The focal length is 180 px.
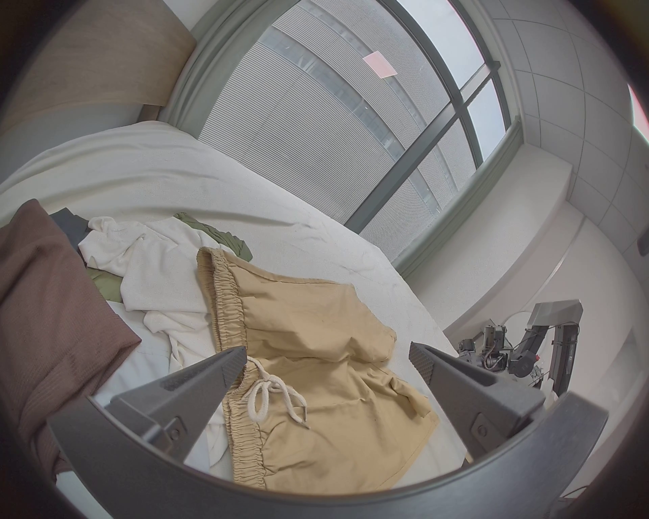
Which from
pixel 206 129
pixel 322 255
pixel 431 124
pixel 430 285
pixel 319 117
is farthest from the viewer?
pixel 430 285

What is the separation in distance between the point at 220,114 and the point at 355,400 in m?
1.359

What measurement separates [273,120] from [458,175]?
1.800m

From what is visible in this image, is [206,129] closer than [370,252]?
Yes

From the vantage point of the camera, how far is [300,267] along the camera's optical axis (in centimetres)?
46.5

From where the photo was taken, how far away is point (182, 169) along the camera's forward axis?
1.331 ft

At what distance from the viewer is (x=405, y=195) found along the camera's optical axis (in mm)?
1410

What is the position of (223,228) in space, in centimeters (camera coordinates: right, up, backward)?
(-23.1, 7.2, -36.7)

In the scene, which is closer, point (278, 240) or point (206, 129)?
point (278, 240)

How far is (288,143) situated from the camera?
0.988 m

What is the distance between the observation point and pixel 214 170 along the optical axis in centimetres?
55.0

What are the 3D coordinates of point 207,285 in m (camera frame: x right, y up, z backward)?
(-0.137, -0.030, -0.183)

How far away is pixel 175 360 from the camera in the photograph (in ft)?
0.391

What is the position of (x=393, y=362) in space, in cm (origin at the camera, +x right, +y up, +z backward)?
(18.3, -27.1, -40.1)

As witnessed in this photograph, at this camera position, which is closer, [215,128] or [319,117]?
[215,128]

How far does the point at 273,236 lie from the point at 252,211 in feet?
0.342

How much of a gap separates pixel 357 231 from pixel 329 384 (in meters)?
1.345

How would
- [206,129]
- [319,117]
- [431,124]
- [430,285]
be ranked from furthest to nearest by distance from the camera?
[430,285] → [431,124] → [319,117] → [206,129]

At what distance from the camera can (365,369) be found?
0.323 m

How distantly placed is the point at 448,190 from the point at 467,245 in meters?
0.661

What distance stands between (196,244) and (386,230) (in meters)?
1.597

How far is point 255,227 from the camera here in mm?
465

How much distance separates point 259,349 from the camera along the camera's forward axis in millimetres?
186
